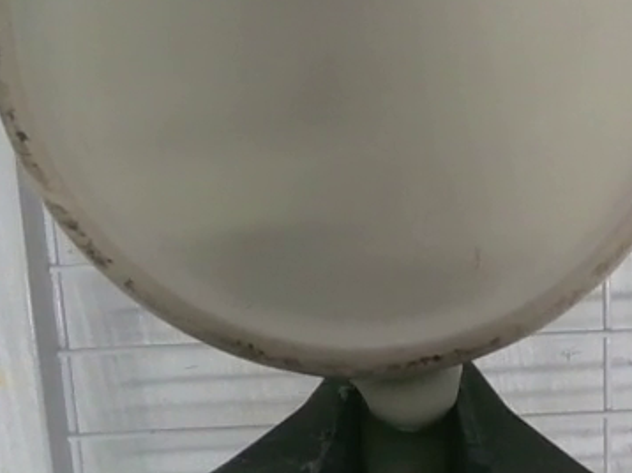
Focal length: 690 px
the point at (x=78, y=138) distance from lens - 10 centimetres
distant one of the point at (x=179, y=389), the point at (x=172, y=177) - The point at (x=179, y=389)
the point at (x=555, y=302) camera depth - 9 centimetres
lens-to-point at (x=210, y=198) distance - 10 centimetres
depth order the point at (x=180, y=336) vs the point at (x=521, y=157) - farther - The point at (x=180, y=336)
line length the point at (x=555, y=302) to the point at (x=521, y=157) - 2 centimetres
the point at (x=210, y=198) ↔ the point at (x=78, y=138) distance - 2 centimetres
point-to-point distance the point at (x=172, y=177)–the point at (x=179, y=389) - 18 centimetres
